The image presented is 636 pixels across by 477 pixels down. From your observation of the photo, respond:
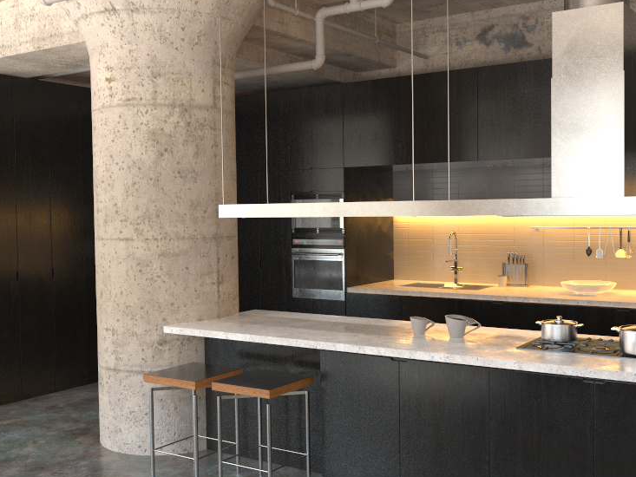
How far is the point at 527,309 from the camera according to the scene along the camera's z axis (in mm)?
6727

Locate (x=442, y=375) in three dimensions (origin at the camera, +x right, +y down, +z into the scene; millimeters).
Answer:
(680, 748, 4189)

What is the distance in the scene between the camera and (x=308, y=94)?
799 centimetres

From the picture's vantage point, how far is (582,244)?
24.3 feet

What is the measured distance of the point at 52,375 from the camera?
24.9 ft

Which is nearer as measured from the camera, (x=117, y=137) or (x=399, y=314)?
(x=117, y=137)

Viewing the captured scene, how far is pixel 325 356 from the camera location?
15.2ft

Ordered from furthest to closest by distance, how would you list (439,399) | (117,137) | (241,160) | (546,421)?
(241,160) → (117,137) → (439,399) → (546,421)

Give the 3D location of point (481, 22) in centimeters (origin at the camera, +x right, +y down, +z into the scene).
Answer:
(170, -224, 795)

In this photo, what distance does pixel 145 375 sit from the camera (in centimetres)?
502

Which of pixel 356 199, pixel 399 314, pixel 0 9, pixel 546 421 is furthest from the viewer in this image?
pixel 356 199

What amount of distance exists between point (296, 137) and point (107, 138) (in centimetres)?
282

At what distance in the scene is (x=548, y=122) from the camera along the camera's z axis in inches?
258

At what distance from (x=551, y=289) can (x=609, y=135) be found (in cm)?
368

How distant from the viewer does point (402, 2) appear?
25.0 ft

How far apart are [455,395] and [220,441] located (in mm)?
1528

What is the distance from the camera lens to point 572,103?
4011 mm

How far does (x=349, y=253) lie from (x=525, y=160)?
200 cm

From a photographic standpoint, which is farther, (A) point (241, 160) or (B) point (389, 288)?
(A) point (241, 160)

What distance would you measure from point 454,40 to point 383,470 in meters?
5.16

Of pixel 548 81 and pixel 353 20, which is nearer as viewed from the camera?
pixel 548 81

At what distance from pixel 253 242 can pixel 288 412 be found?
11.4 feet

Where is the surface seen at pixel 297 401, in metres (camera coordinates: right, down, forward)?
(-0.14, 1.10, 5.19)
